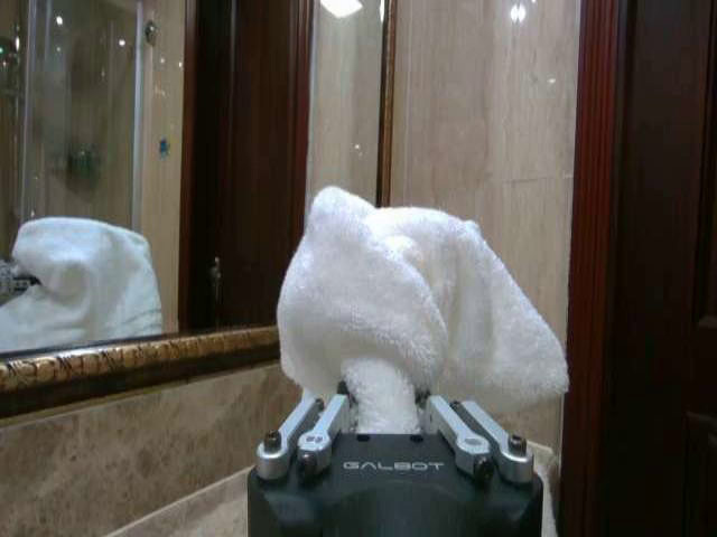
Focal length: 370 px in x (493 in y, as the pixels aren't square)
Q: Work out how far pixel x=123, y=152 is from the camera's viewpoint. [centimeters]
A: 182.6 cm
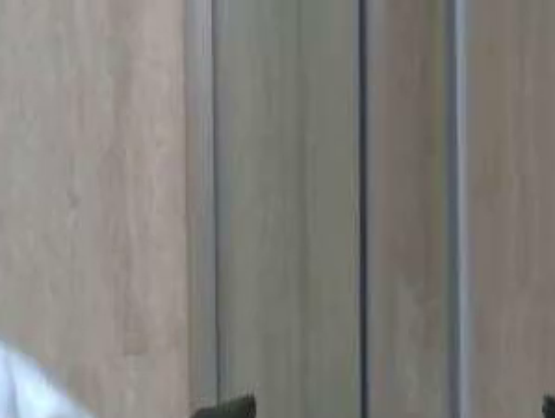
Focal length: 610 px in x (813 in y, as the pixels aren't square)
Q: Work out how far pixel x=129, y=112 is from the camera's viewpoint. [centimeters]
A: 85.6 cm
